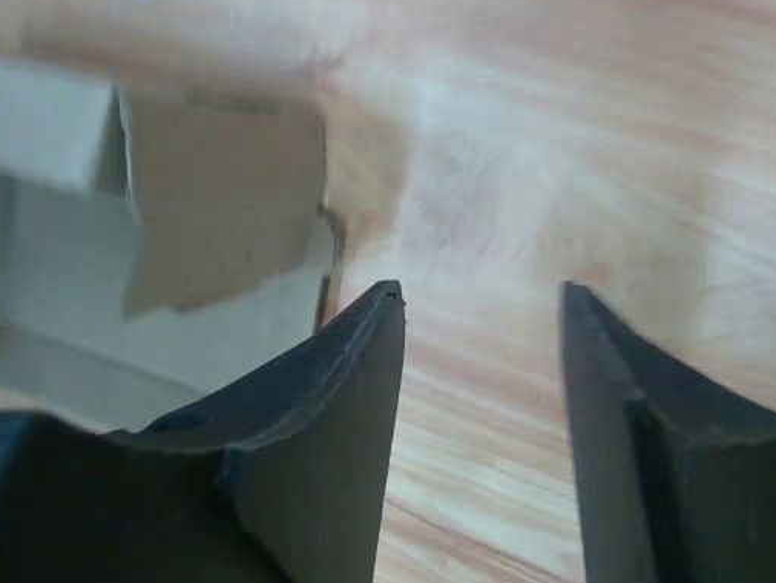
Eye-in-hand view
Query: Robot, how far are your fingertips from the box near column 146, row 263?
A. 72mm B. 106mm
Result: A
